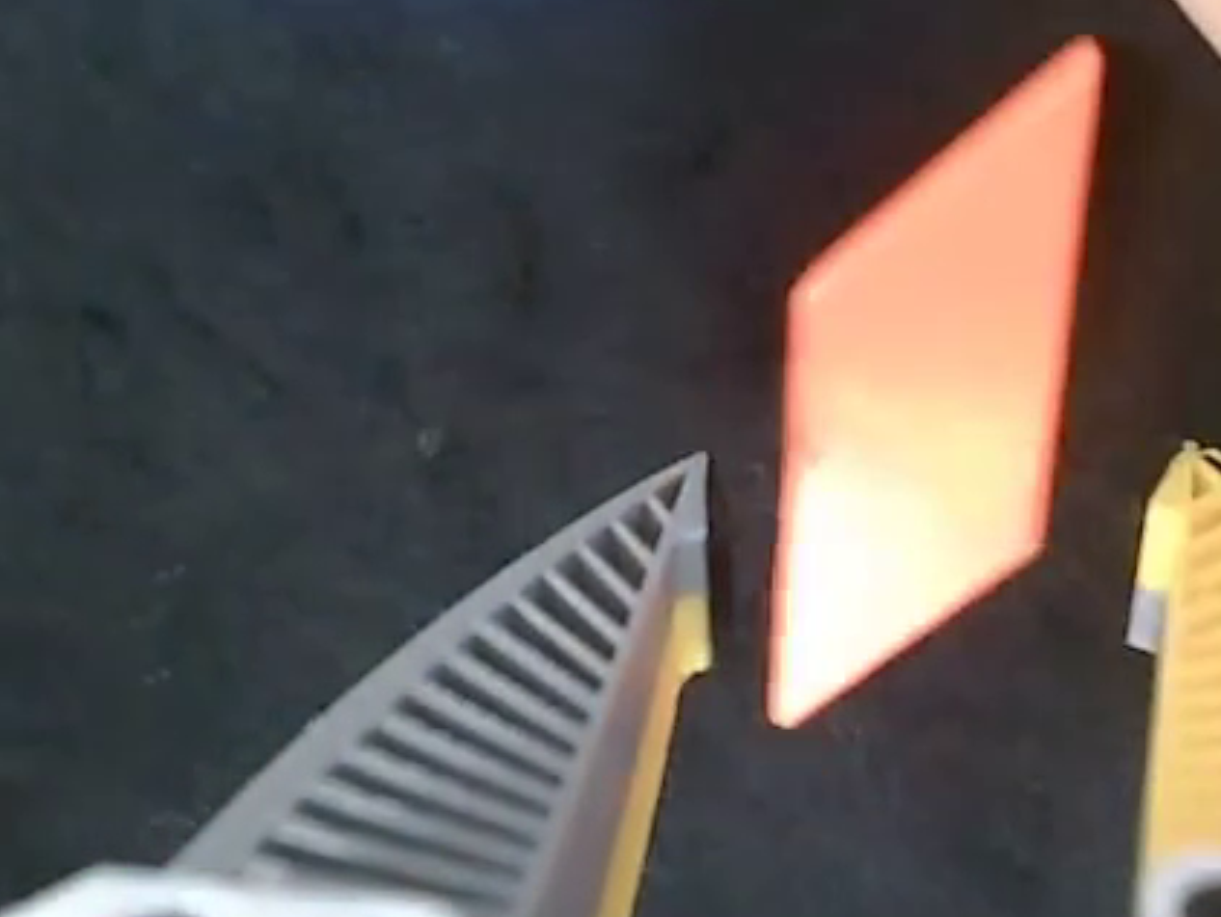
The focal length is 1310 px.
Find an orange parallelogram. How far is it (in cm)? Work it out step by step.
Location: (938, 377)
Endpoints: (785, 362), (1064, 399)
Apparent size = √((1064 - 785)² + (399 - 362)²) = 281 px
Physical size ≈ 2.7 cm
Distance from the camera = focal length · physical size / apparent size = 1310 · 2.7 / 281 = 12.6 cm
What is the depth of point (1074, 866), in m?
0.143
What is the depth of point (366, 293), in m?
0.137
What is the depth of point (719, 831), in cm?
14.8
